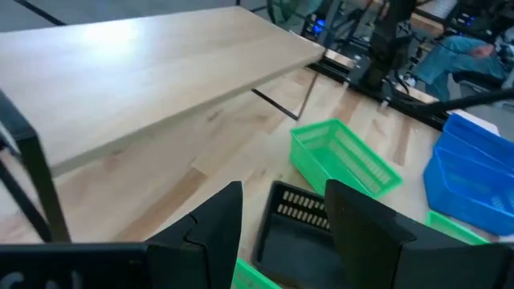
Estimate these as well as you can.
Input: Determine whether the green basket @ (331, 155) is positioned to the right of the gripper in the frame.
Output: Yes.
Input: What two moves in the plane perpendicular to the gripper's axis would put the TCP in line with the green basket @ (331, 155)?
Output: 4.7in to the right, 4.7in down.
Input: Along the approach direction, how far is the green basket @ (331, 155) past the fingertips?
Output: Around 13.6in.
